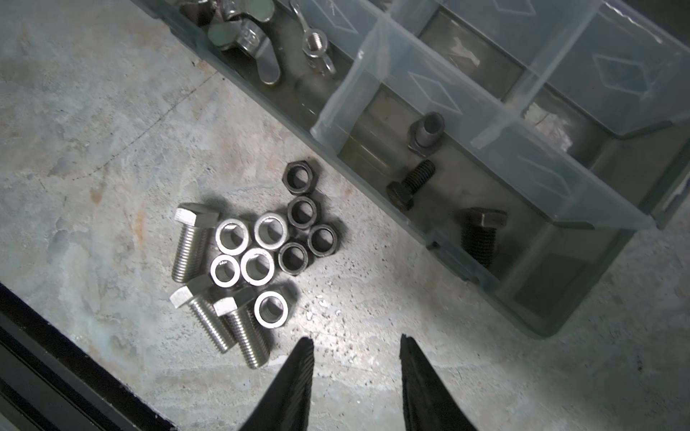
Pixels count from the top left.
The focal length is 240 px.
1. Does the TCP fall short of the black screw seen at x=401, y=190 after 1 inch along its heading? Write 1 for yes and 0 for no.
1
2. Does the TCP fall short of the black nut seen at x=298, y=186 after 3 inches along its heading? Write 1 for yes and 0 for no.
1
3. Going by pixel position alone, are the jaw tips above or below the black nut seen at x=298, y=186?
In the photo, the jaw tips are below the black nut seen at x=298, y=186.
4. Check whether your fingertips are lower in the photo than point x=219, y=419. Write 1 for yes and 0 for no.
0.
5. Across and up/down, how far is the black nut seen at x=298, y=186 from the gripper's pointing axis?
In the gripper frame, pointing the fingers straight at the black nut seen at x=298, y=186 calls for a shift of 1.5 inches to the left and 1.0 inches up.
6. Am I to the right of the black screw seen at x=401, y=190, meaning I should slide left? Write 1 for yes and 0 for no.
0
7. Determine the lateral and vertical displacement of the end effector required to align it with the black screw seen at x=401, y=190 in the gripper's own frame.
Move 1.2 inches to the right and 1.2 inches up.
